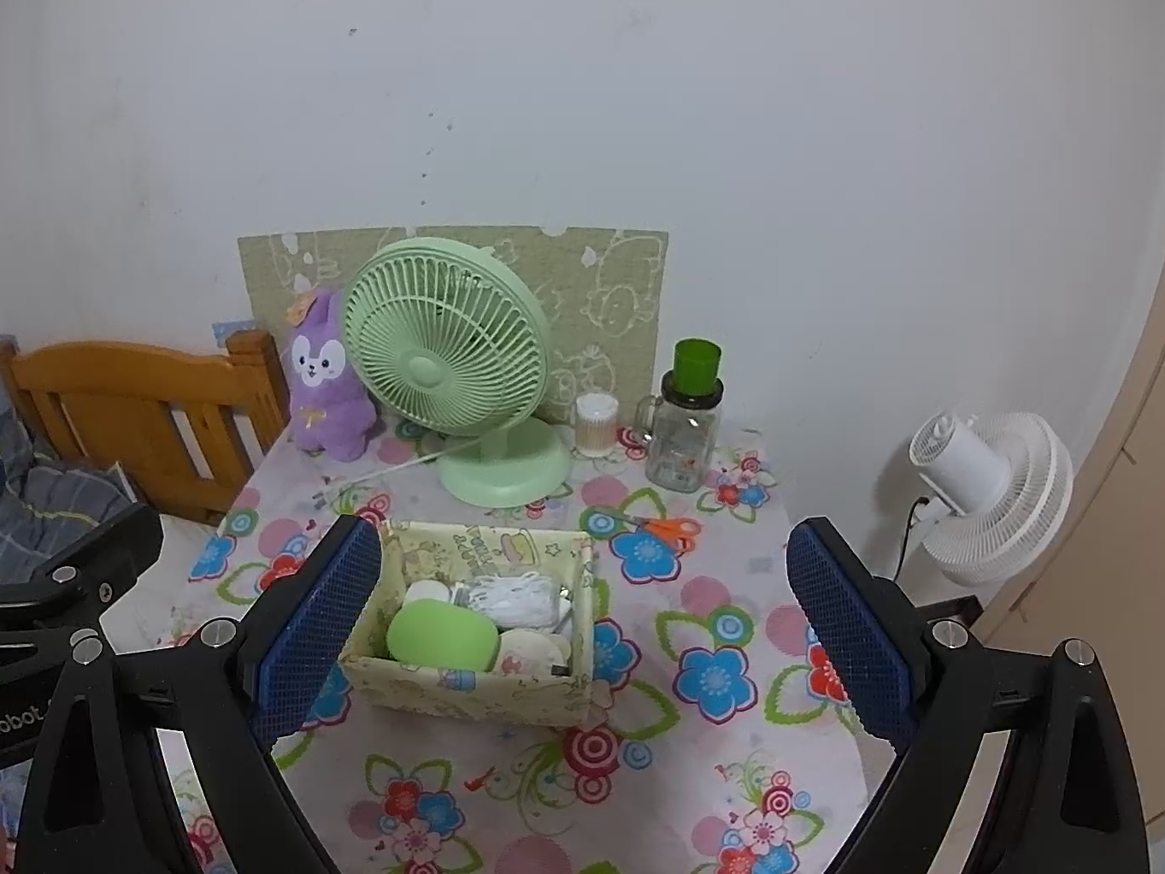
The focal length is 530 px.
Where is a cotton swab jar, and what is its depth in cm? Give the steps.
Location: (595, 425)
Endpoints: (592, 457), (596, 393)
Apparent size = sqrt((596 - 592)^2 + (457 - 393)^2) = 64 px
Actual size: about 8.7 cm
Depth = focal length * actual size / apparent size = 530 * 8.7 / 64 = 72.0 cm
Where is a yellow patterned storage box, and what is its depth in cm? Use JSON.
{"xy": [466, 687], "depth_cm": 33.1}
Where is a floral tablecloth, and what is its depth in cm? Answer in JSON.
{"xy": [672, 772], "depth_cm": 34.4}
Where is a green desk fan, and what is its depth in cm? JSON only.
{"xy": [450, 363], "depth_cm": 46.4}
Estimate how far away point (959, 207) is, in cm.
58.8
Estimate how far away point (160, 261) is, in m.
0.630
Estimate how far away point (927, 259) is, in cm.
63.3
